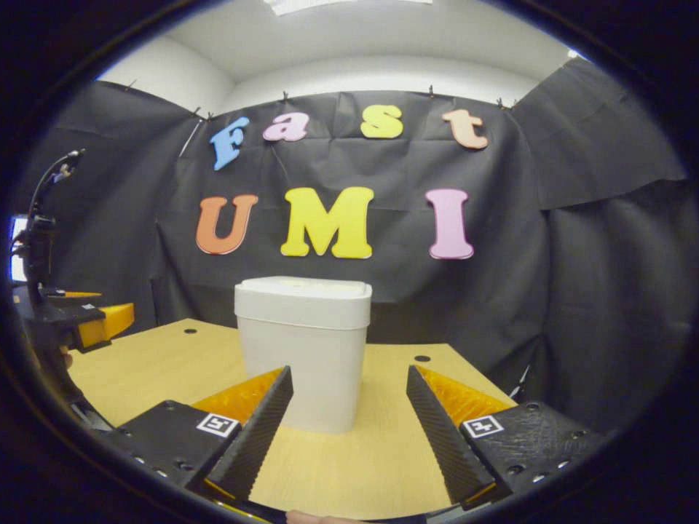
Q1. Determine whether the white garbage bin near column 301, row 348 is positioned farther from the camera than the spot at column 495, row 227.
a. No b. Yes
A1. a

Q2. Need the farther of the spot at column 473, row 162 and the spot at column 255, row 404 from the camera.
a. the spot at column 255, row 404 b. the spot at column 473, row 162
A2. b

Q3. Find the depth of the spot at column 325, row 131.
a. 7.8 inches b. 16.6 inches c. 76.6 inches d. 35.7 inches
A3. d

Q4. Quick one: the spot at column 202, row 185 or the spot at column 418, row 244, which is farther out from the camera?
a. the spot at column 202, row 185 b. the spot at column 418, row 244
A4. a

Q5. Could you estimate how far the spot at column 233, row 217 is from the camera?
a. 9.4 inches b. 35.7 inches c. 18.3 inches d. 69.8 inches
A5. b

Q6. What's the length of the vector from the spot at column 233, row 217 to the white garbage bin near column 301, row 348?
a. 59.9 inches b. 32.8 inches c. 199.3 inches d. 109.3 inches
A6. b

